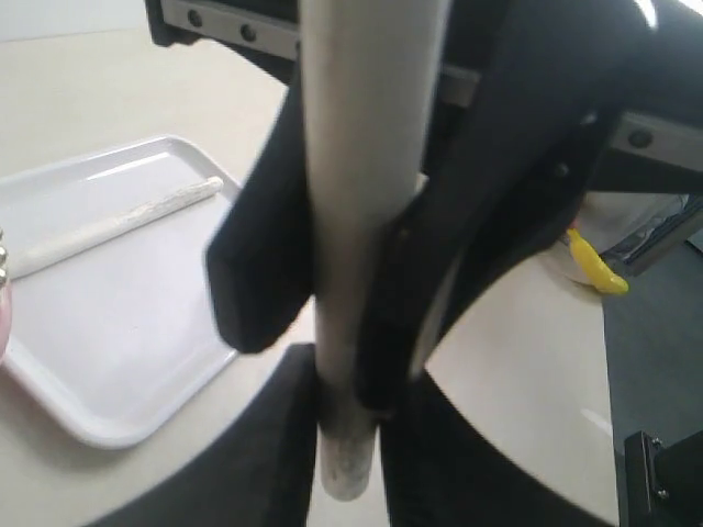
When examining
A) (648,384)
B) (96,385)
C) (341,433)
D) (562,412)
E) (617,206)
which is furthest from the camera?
(648,384)

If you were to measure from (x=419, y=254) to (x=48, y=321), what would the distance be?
1.032ft

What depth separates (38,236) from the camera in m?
0.354

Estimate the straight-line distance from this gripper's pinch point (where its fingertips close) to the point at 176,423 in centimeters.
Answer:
24.1

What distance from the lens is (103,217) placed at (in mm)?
393

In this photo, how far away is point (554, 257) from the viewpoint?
2.740ft

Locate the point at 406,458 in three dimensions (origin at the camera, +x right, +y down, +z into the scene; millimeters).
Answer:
(9, 33, 81)

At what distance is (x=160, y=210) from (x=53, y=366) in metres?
0.153

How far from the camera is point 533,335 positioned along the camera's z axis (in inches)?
25.00

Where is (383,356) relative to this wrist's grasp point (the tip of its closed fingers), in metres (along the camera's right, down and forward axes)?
(0.003, -0.015, -0.040)

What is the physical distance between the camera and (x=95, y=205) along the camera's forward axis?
397 millimetres

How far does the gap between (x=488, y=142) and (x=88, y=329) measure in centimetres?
32.2

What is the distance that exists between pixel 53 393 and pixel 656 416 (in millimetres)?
2605

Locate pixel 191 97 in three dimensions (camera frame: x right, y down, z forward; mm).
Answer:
(-166, -150, 573)

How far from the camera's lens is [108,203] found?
405 mm

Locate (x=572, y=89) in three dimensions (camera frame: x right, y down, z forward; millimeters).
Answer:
(28, -19, 67)

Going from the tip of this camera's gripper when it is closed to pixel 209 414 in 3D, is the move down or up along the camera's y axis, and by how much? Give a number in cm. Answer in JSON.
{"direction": "down", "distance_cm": 7.7}

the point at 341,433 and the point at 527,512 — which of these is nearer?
the point at 527,512

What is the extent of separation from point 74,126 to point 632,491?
60.1 centimetres

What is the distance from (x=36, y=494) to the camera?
0.260 metres

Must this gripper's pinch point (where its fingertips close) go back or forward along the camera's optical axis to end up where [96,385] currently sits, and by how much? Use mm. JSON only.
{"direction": "forward", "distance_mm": 189}

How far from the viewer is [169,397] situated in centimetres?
32.8

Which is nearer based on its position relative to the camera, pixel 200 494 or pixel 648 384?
pixel 200 494

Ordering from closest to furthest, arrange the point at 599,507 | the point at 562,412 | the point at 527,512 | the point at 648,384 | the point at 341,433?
the point at 527,512 → the point at 341,433 → the point at 599,507 → the point at 562,412 → the point at 648,384

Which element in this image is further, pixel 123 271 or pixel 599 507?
pixel 599 507

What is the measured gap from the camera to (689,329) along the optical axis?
10.741 ft

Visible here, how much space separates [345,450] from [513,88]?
3.18 inches
